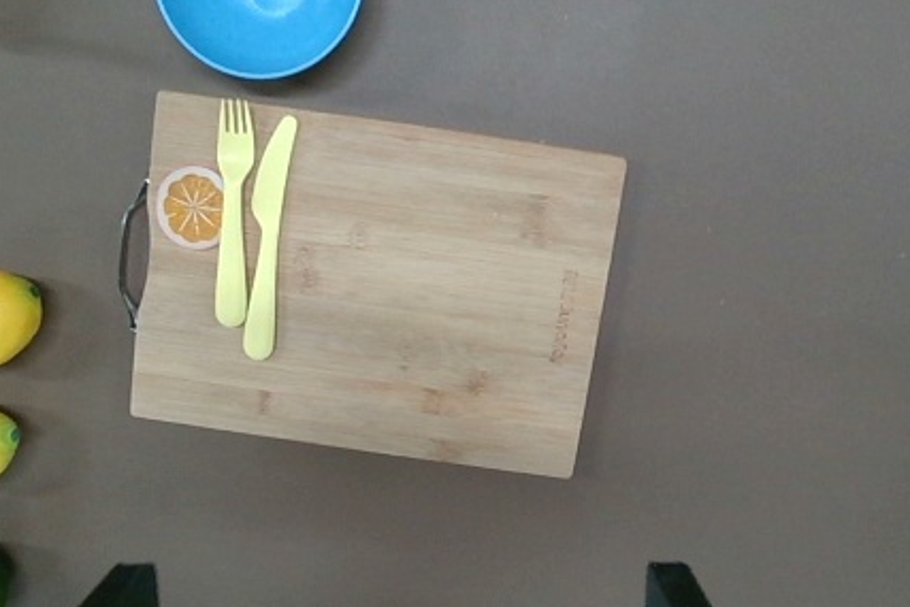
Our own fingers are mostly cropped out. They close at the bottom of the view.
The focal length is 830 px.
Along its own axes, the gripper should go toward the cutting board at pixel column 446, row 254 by 3 millimeters to the right and 36 millimeters up.
